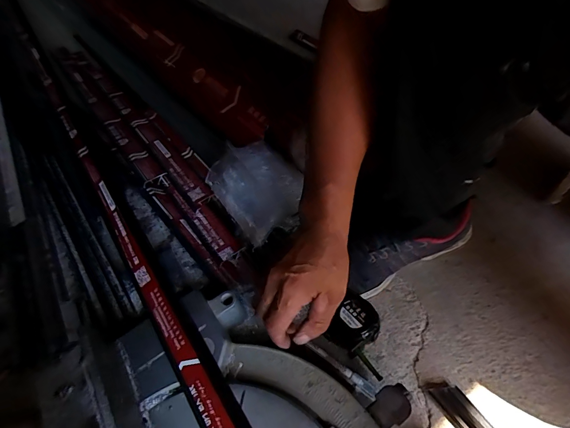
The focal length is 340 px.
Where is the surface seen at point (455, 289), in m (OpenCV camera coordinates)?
(0.265, 0.117, 0.523)

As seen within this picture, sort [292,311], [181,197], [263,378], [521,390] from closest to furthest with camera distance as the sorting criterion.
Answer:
1. [292,311]
2. [263,378]
3. [521,390]
4. [181,197]

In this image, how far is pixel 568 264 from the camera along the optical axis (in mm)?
533

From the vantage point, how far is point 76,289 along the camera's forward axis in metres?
0.516

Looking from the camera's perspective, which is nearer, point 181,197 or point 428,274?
point 428,274

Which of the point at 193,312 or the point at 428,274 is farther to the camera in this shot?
the point at 428,274

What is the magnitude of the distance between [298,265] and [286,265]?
1.3 centimetres

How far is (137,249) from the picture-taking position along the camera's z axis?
0.458 m

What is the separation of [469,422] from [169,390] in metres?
0.357

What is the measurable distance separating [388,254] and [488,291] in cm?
17.3

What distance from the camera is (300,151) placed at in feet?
1.750

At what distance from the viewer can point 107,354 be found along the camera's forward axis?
35.3 cm

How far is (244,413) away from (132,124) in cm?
65.3

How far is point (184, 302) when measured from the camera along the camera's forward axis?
0.422 metres

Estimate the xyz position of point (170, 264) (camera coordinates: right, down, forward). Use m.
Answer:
(-0.165, 0.073, 0.485)

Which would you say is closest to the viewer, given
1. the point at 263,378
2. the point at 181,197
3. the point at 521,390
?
the point at 263,378

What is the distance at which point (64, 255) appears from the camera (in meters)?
0.546

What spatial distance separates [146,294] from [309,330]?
208 millimetres

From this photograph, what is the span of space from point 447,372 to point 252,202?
0.352 metres

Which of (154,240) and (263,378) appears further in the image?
(154,240)

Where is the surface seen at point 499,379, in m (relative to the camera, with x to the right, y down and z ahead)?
(0.280, 0.216, 0.440)

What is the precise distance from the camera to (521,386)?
0.432 m

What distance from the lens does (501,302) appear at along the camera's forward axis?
1.648ft
